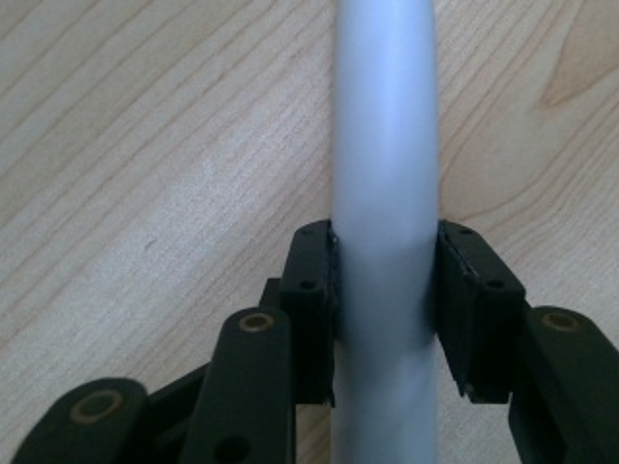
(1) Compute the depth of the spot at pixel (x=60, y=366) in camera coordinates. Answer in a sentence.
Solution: Relative to the camera, the spot at pixel (x=60, y=366) sits at a depth of 11.2 cm.
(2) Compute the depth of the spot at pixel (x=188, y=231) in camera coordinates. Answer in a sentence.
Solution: Relative to the camera, the spot at pixel (x=188, y=231) sits at a depth of 11.1 cm.
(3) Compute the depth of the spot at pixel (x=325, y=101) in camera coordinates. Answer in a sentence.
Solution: Relative to the camera, the spot at pixel (x=325, y=101) sits at a depth of 11.1 cm.
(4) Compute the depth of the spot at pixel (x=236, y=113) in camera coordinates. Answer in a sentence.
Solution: Relative to the camera, the spot at pixel (x=236, y=113) sits at a depth of 11.1 cm.
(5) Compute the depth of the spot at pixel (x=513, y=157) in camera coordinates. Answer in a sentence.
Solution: Relative to the camera, the spot at pixel (x=513, y=157) sits at a depth of 11.1 cm.
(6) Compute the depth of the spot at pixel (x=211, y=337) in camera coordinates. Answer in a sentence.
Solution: Relative to the camera, the spot at pixel (x=211, y=337) sits at a depth of 11.2 cm.
